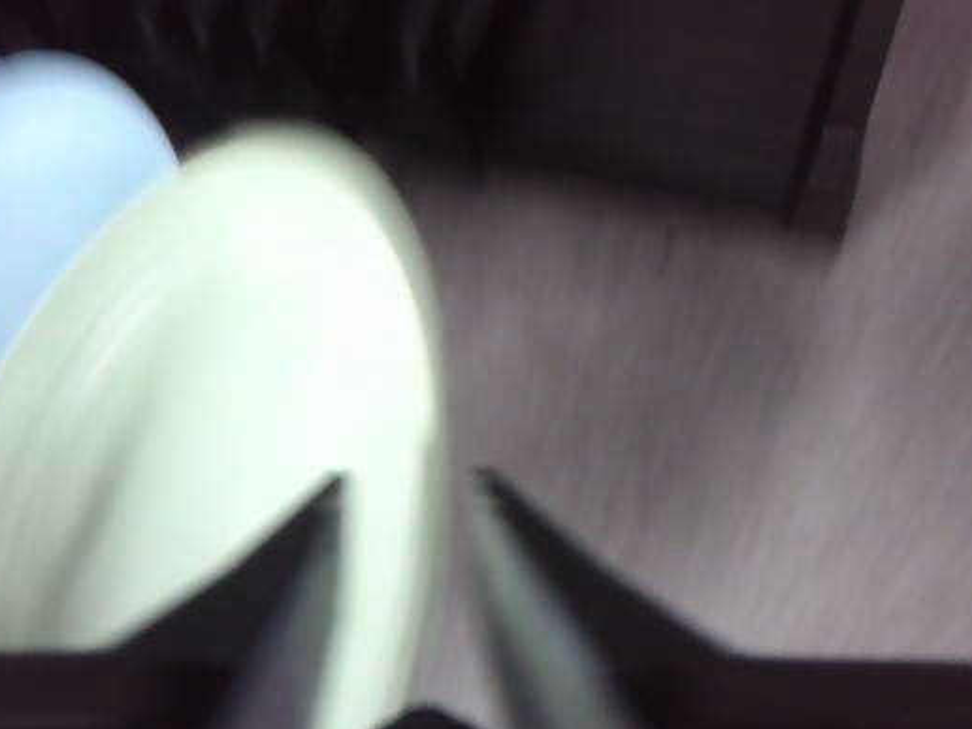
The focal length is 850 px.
Query: For the fingertips to meet the blue plate at (34, 151), what sideways, vertical and forward/back shift is required (inches)?
Result: 6.7 in left, 0.3 in up, 10.8 in forward
Query: What's the left-right separation from the fingertips to the pale green plate at (236, 349) (inches)?
Result: 1.6 in left
Query: If the gripper moves 1 in in the direction it points, is it still short of the pale green plate at (236, 349), or not?
Result: Yes
